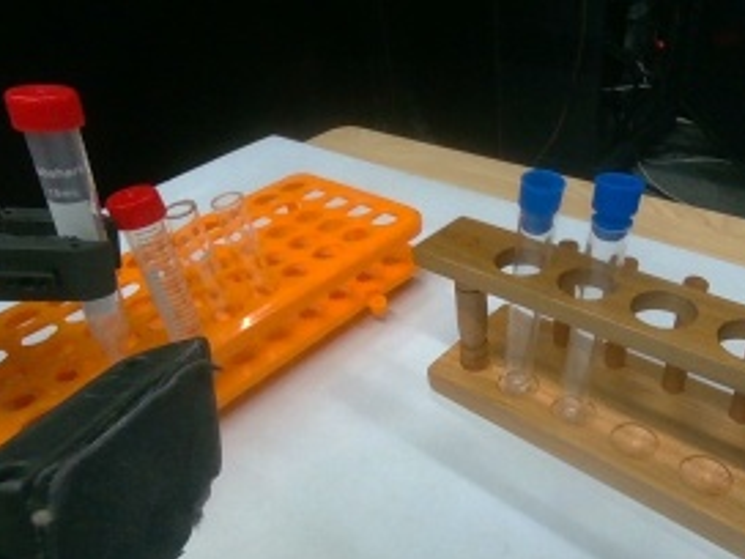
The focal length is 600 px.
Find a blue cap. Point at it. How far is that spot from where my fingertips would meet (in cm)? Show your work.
Where the fingertips would meet: pixel (492, 362), depth: about 11.2 cm
Blue cap: pixel (540, 184), depth: about 22.0 cm
Ahead = object depth - fingertip depth = 22.0 - 11.2 = 10.8 cm
Right of the fingertips: about 2.7 cm
Down from the fingertips: about -5.9 cm
Total distance = sqrt(ahead^2 + right^2 + down^2) = sqrt(10.8^2 + 2.7^2 + (-5.9)^2) = 12.6 cm
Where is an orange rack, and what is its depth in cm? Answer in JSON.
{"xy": [17, 363], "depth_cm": 27.8}
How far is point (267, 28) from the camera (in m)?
1.309
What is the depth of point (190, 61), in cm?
116.8
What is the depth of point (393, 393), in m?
0.309
